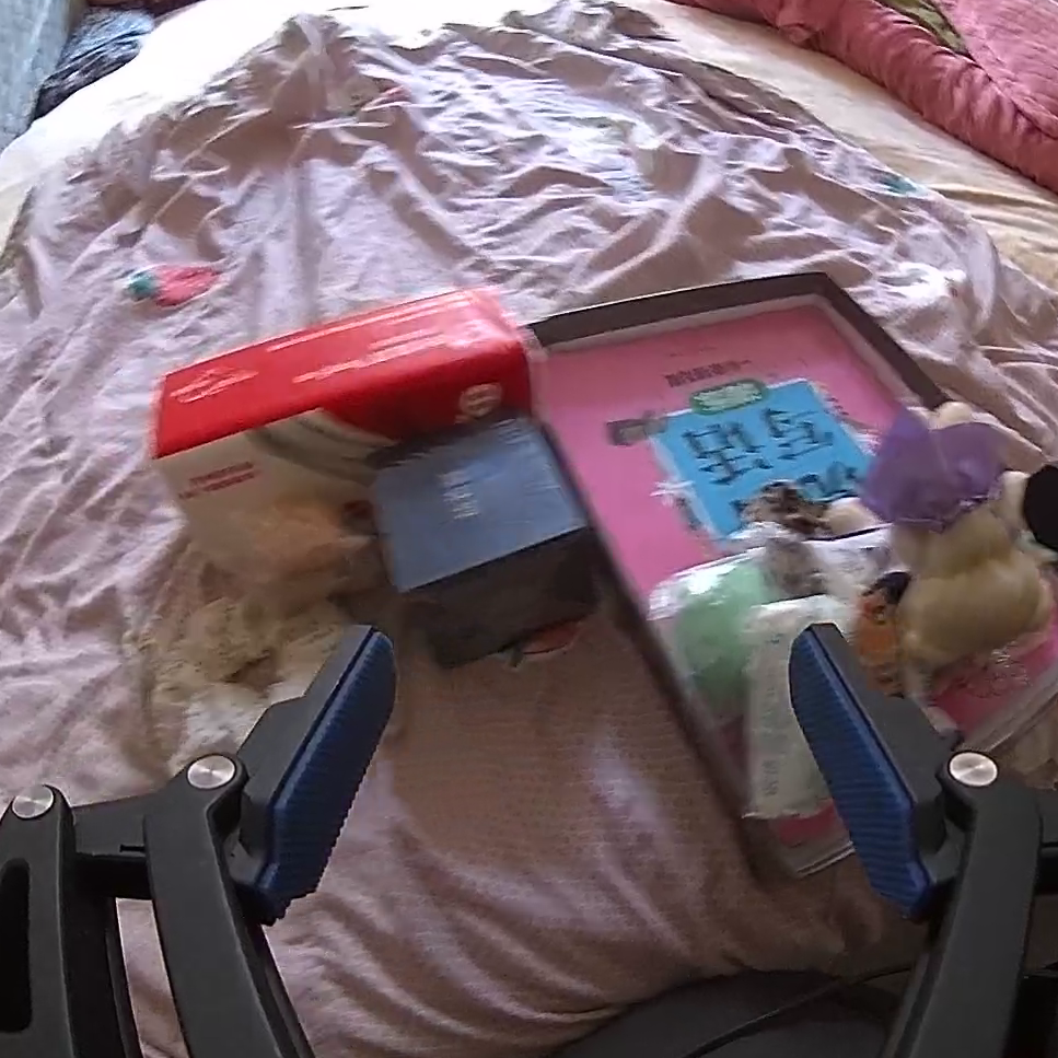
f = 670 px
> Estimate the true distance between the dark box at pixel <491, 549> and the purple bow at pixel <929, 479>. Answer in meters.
Approx. 0.171 meters
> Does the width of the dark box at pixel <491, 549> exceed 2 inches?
Yes
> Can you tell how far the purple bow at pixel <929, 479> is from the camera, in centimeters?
Approx. 23.8 centimeters
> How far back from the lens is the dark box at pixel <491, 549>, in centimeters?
Approx. 24.9 centimeters
